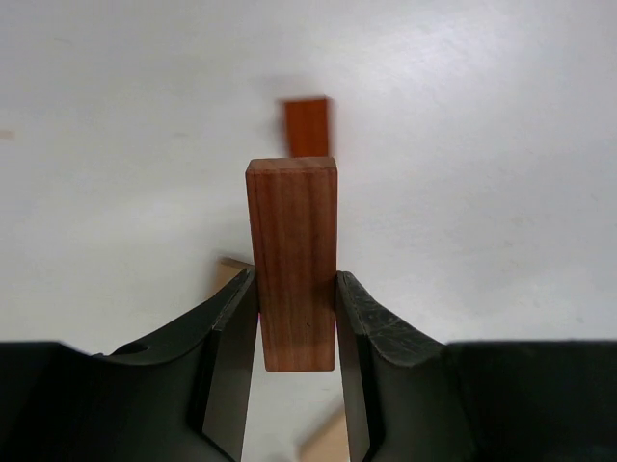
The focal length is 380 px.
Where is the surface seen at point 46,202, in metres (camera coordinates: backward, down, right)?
(-0.257, -0.023, -0.182)

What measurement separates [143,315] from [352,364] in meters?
0.23

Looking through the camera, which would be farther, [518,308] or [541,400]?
[518,308]

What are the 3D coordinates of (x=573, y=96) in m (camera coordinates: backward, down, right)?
(-0.237, -0.089, 0.166)

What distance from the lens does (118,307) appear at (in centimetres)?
27.5

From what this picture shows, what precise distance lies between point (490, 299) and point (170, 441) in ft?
0.84

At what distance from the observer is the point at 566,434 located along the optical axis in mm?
29

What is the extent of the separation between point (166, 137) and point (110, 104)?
41mm

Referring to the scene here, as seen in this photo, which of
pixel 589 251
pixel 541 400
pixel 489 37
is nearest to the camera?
pixel 541 400

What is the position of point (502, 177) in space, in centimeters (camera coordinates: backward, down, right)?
(-24.9, -3.9, 12.7)

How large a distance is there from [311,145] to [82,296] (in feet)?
0.66

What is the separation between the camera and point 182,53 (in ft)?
0.77

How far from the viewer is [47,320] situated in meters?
0.28

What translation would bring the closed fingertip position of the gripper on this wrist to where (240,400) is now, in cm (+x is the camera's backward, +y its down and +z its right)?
(4.0, 3.2, -1.5)

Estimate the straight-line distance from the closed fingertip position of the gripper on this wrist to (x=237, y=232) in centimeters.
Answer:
12.1

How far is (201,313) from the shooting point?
9.8 cm

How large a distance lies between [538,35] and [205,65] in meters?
0.21

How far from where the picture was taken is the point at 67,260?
0.27 m

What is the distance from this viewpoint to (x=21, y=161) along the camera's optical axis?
251 millimetres

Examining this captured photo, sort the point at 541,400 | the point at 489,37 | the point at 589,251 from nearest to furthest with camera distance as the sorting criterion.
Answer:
the point at 541,400 → the point at 489,37 → the point at 589,251

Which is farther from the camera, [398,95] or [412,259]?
[412,259]

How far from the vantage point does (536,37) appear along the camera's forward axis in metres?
0.23

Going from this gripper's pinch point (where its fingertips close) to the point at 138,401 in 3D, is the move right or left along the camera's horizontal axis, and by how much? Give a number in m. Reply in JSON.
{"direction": "left", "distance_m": 0.018}

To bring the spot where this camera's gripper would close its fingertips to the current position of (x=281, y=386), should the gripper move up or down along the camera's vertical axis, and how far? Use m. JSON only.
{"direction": "down", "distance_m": 0.099}

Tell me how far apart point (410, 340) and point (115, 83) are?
24.7 centimetres

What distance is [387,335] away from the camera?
0.268 ft

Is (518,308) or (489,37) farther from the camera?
(518,308)
